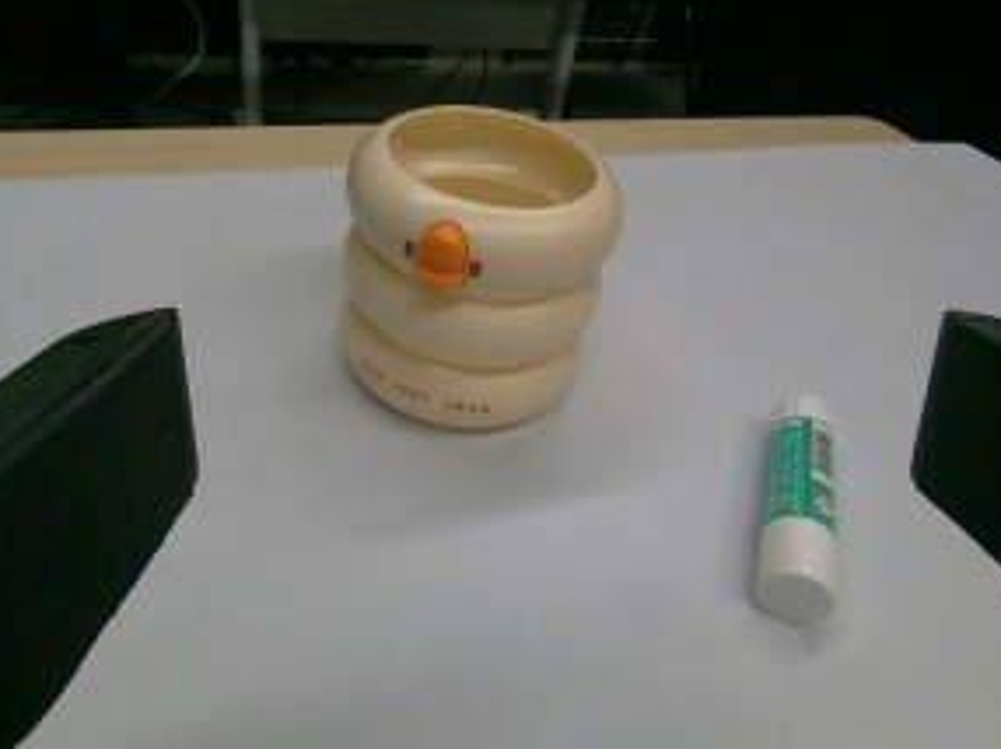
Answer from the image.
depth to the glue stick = 26 centimeters
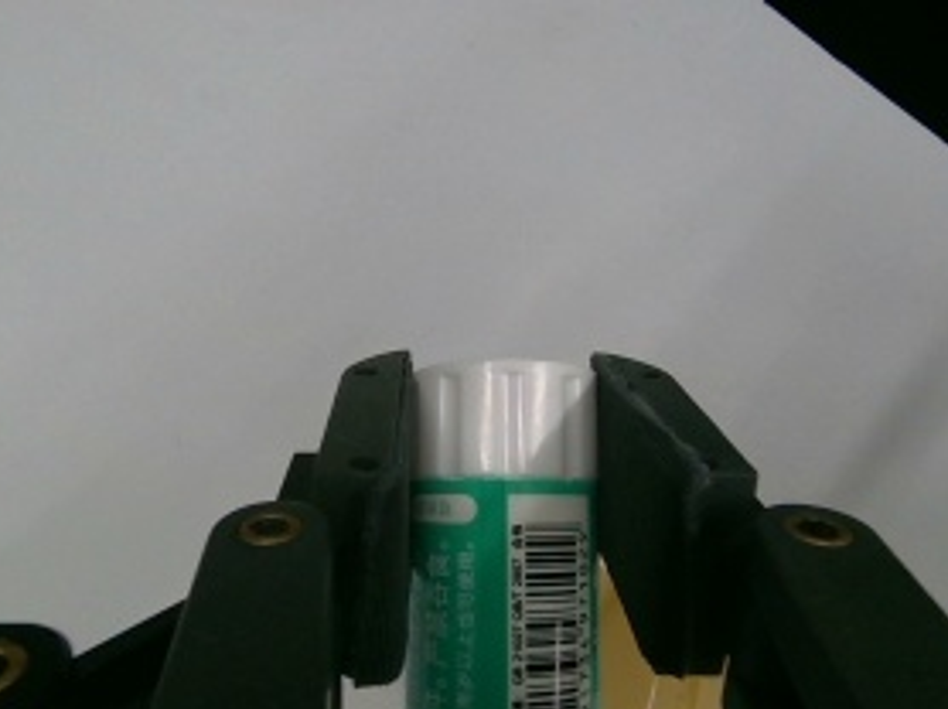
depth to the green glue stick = 7 centimeters
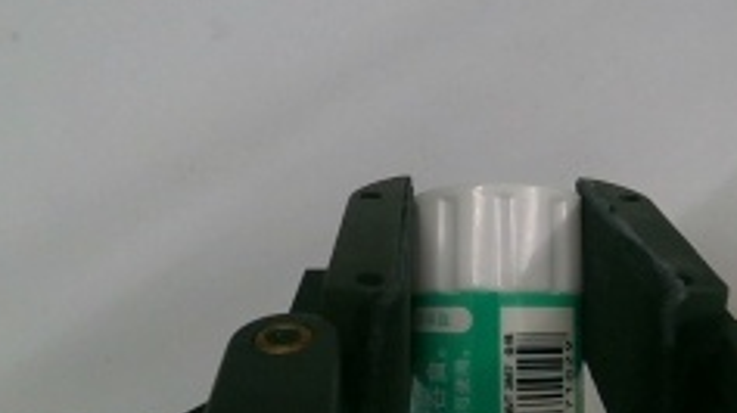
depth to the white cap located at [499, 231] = 9 centimeters
